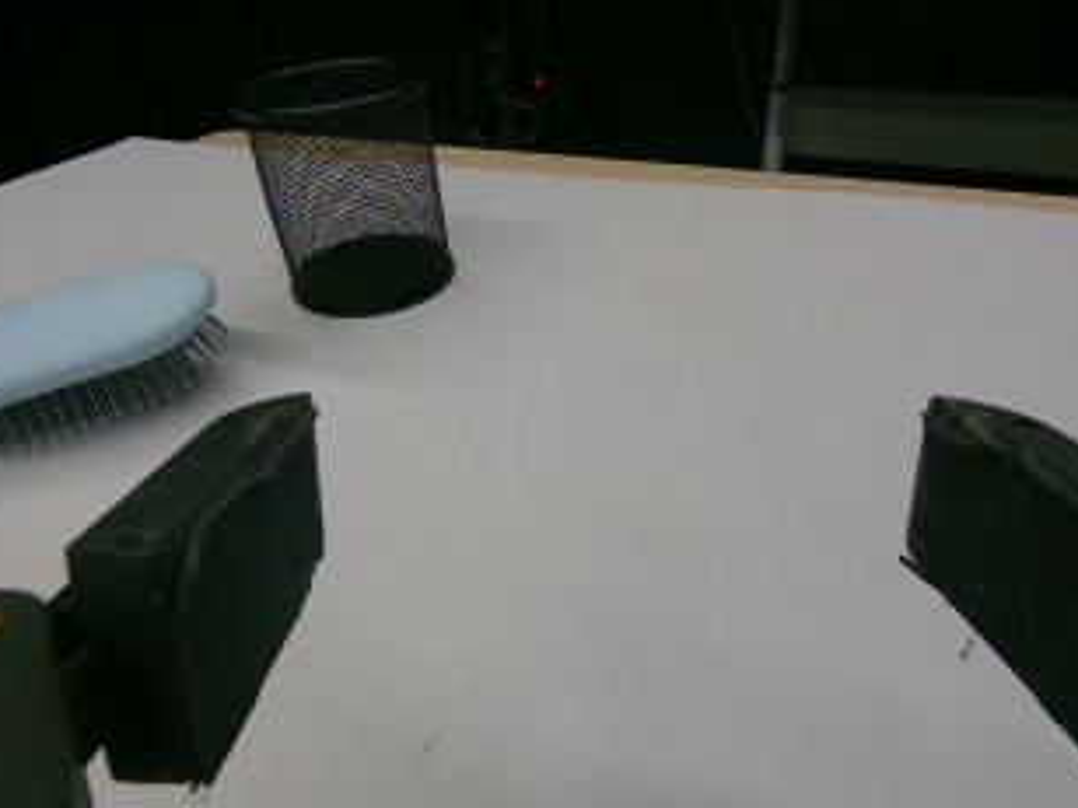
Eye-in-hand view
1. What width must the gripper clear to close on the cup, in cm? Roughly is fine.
7
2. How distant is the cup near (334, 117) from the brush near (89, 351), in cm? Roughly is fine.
13
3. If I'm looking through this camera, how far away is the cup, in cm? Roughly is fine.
31
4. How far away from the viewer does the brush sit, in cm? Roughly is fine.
27
